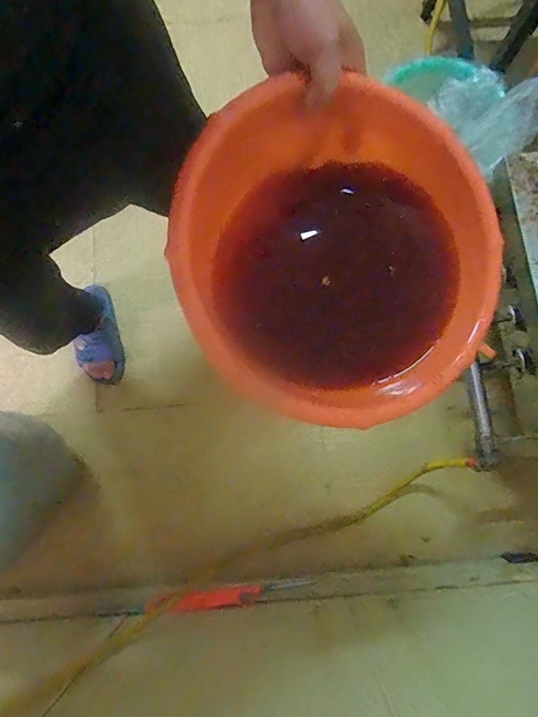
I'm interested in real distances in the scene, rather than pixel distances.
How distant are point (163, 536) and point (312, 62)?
98.3 cm

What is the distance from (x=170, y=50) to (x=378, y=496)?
97.8 centimetres

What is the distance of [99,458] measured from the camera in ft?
3.57

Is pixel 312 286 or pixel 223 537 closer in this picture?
pixel 312 286

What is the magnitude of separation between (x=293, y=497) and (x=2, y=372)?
788 mm

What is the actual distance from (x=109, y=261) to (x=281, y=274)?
33.48 inches

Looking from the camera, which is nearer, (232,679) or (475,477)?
(232,679)

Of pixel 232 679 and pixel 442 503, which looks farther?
pixel 442 503

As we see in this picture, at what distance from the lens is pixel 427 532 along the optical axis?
3.405 feet

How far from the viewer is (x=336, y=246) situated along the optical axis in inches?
18.19

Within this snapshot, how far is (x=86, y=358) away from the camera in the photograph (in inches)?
43.41

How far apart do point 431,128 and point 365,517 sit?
897mm

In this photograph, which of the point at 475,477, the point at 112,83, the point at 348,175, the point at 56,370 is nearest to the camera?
the point at 348,175

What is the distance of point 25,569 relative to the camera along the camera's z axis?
105.6 centimetres

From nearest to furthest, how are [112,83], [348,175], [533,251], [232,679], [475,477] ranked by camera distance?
[348,175]
[112,83]
[533,251]
[232,679]
[475,477]

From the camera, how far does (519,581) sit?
954mm

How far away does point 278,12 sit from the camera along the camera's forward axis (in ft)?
1.16

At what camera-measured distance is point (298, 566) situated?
40.64 inches

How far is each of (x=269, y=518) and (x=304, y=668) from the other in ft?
1.03

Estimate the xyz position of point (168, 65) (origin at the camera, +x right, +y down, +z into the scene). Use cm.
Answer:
(-12.6, -36.7, 55.5)

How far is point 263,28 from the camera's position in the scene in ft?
1.21

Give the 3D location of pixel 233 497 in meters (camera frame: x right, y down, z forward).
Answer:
(-0.090, 0.351, 1.115)

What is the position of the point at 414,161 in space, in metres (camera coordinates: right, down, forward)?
(0.137, -0.186, 0.420)
